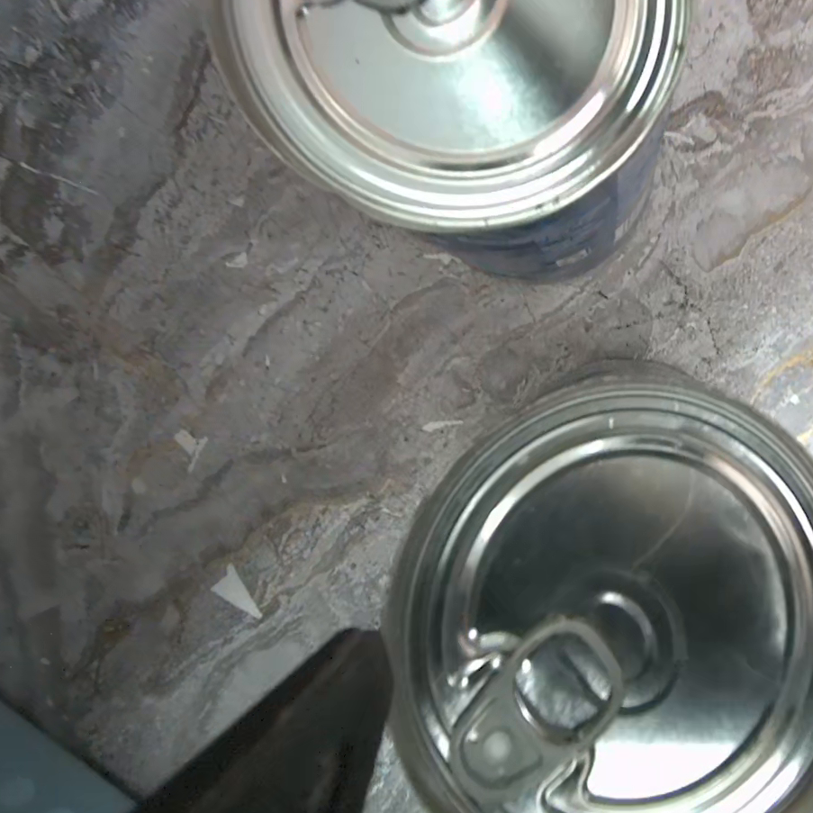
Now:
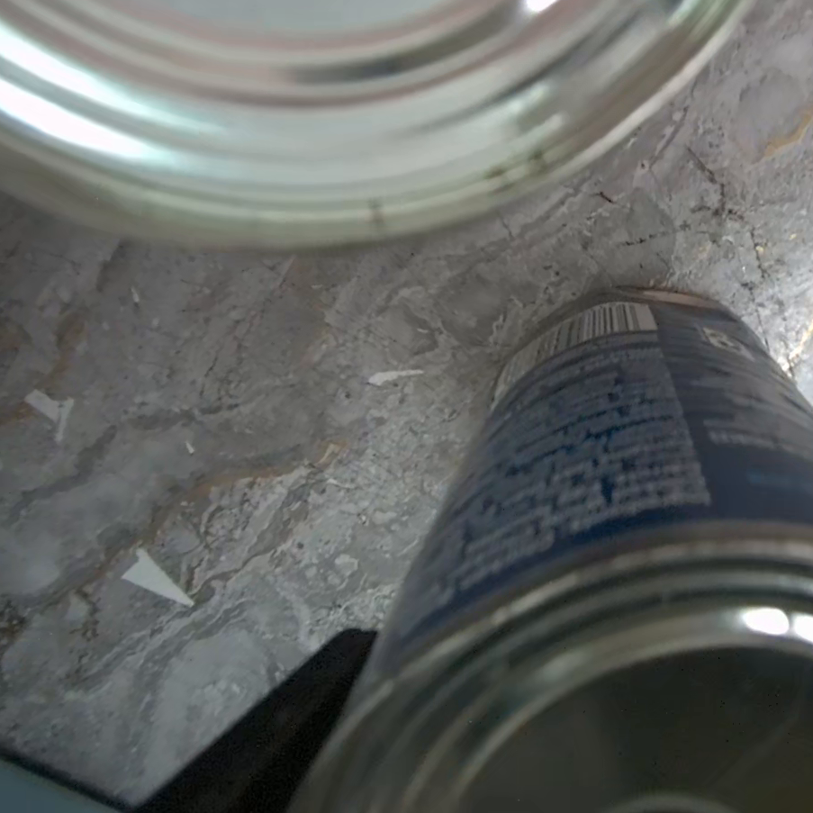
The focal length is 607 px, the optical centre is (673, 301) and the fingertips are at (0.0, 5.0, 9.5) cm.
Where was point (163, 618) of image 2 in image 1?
[235, 628]
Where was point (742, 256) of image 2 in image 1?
[701, 338]
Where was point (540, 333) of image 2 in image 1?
[552, 392]
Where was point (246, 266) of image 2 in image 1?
[347, 340]
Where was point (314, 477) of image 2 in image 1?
[372, 506]
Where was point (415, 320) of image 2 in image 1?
[461, 382]
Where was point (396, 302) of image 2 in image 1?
[449, 368]
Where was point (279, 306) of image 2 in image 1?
[366, 370]
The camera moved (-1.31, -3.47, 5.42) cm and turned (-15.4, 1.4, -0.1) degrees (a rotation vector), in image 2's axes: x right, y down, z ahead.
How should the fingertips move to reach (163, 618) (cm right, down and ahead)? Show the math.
Same point in image 1: (235, 628)
Lens distortion: small
Corrected for the turn = (235, 628) rotated by (15.4, -1.4, 0.1) degrees = (256, 443)
Shift in y = 443 - 618 = -175 px
Pixels from centre = 443 - 301 = 142 px
Depth = (focal length · move down - pixels from centre · move ahead) / shift = (607 · (-3.47) - 142 · 5.42) / (-175) = (-2106.29 - 769.64) / (-175) = -2875.93 / (-175) = 16.4 cm
Right of the camera ≈ -13.8 cm
Down from the camera ≈ 8.1 cm
From the fingertips = (right, down, depth) - fingertips = (-13.8, 8.1, 16.4) - (0.0, 5.0, 9.5) = (-13.8, 3.1, 6.9) cm
Between the fingers? no
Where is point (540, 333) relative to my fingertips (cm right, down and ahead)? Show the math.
Same point in image 1: (552, 392)
Lens distortion: small
Corrected for the turn = (552, 392) rotated by (15.4, -1.4, 0.1) degrees = (537, 228)
Shift in y = 228 - 333 = -105 px
Pixels from centre = 228 - 301 = -73 px
Depth = (focal length · move down - pixels from centre · move ahead) / shift = (607 · (-3.47) - (-73) · 5.42) / (-105) = (-2106.29 - (-395.66)) / (-105) = -1710.63 / (-105) = 16.3 cm
Right of the camera = (x - centre x) · depth / focal length = (540 - 673) · 16.3 / 607 = -3.6 cm
Down from the camera = (y - centre y) · depth / focal length = (333 - 301) · 16.3 / 607 = 0.9 cm
From the fingertips = (right, down, depth) - fingertips = (-3.6, 0.9, 16.3) - (0.0, 5.0, 9.5) = (-3.6, -4.1, 6.8) cm
Between the fingers? no
